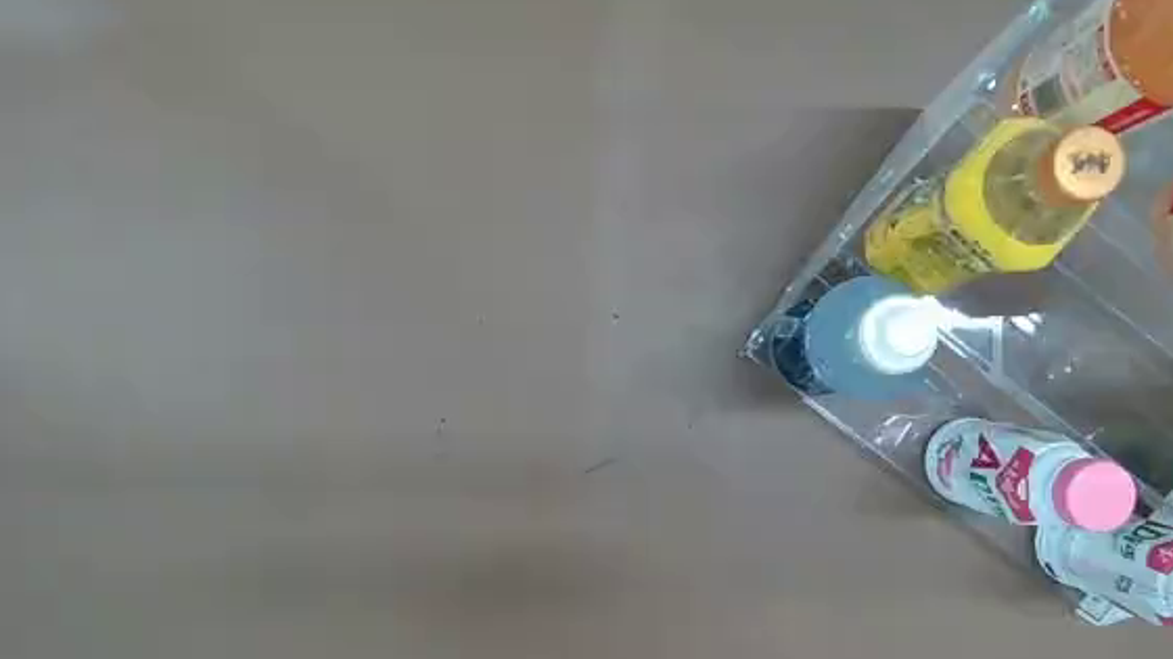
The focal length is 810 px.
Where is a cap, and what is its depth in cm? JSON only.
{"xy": [1094, 496], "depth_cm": 43.6}
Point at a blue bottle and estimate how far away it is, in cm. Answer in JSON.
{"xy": [854, 342], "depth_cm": 41.5}
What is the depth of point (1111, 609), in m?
0.61
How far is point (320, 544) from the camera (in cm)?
63.0
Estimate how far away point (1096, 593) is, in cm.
56.2
